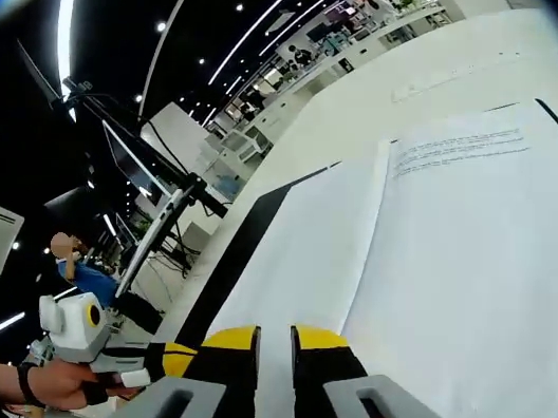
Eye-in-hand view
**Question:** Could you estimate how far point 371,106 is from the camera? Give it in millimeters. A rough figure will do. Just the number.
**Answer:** 361

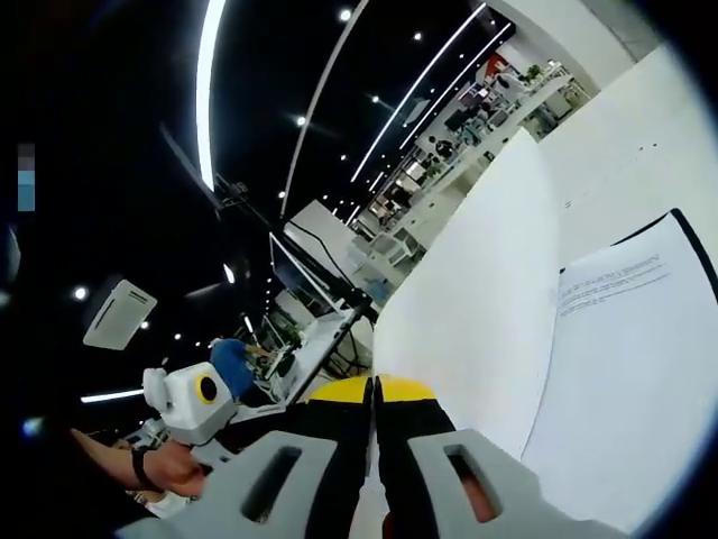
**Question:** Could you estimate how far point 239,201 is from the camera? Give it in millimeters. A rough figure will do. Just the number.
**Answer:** 619

